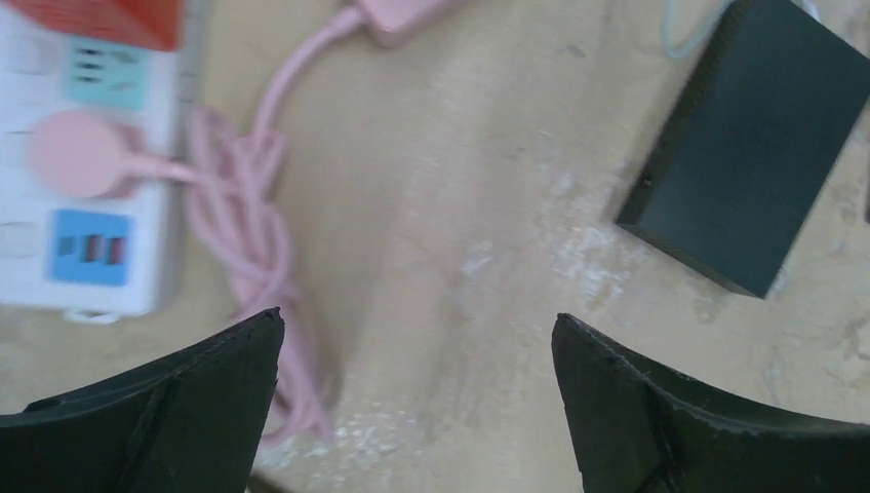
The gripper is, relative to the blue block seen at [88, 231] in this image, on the right.
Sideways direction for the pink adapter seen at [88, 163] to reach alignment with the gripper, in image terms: right.
